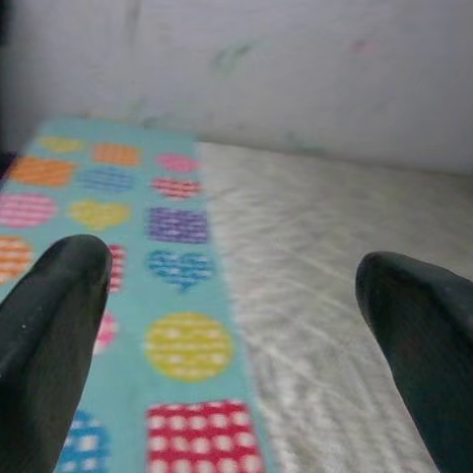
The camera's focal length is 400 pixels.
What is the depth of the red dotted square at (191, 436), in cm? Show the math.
True size ≈ 13.5 cm
Endpoints: (148, 436), (255, 436)
Apparent size = 255 − 148 = 107 px
Distance = focal length × true size ÷ apparent size = 400 × 13.5 ÷ 107 = 50.5 cm
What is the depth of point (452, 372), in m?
0.067
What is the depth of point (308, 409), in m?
0.560
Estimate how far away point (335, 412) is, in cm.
56.4
